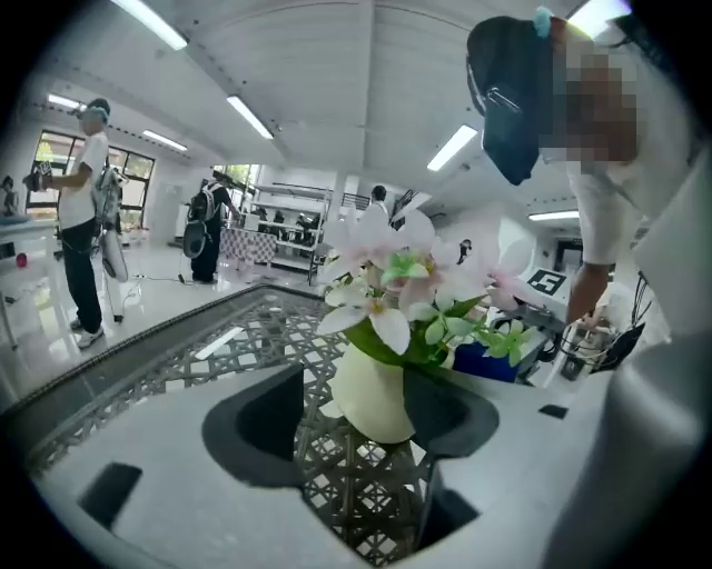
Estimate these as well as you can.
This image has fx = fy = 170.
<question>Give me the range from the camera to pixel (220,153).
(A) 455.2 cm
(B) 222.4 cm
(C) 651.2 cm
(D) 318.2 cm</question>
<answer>D</answer>
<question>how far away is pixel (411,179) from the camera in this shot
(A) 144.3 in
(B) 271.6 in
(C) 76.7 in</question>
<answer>A</answer>
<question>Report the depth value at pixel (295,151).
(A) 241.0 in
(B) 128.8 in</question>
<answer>B</answer>
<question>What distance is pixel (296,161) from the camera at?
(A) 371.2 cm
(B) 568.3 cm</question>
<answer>A</answer>
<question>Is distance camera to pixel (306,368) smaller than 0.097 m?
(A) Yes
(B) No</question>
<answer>B</answer>
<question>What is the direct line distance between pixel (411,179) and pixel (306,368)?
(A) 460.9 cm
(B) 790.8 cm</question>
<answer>A</answer>
